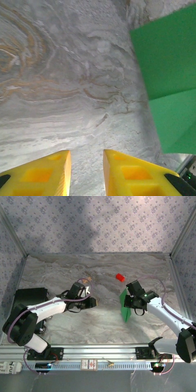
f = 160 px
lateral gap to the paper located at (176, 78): Right: 122 millimeters
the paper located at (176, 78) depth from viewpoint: 215 millimeters
